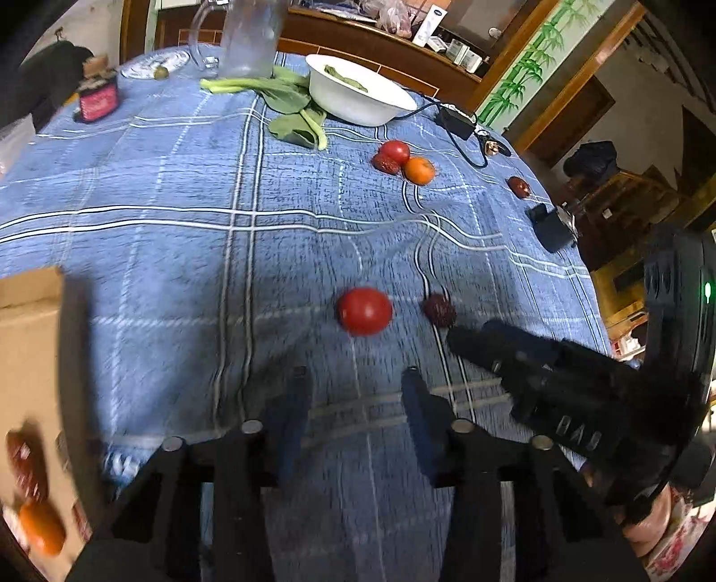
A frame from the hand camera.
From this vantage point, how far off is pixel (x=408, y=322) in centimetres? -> 19.0
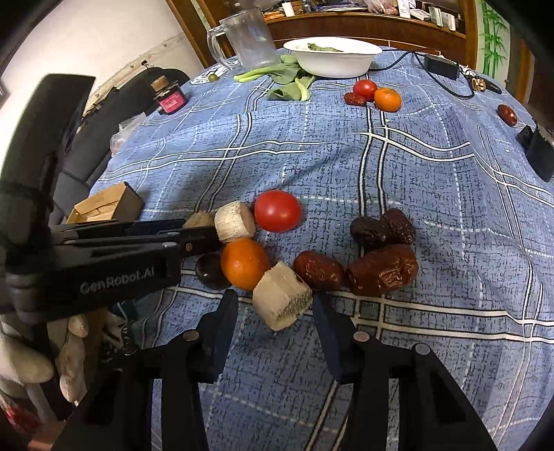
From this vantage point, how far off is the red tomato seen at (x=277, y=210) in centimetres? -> 13.9
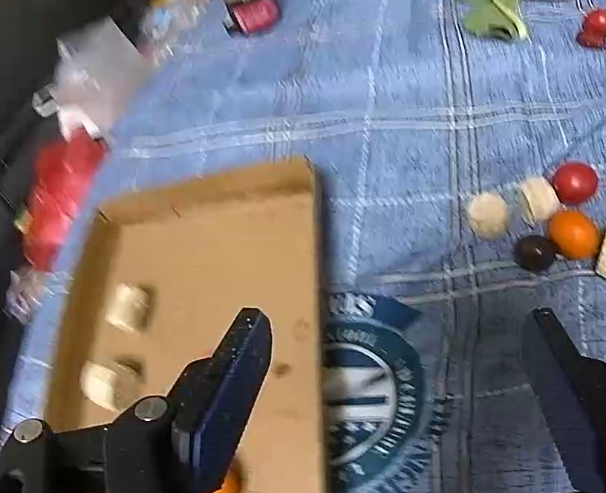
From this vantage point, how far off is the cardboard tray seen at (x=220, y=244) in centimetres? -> 35.3
